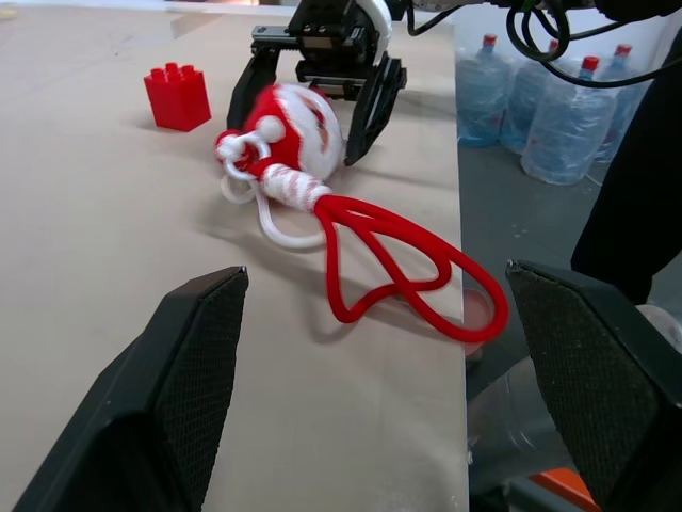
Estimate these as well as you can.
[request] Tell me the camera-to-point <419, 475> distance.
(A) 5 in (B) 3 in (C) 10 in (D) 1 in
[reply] A
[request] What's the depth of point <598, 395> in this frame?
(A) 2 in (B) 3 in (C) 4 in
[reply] B
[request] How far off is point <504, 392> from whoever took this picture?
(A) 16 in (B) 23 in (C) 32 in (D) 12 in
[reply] A
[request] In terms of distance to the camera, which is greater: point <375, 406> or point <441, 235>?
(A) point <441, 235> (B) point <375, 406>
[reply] A
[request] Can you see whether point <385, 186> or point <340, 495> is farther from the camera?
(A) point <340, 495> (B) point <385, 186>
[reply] B
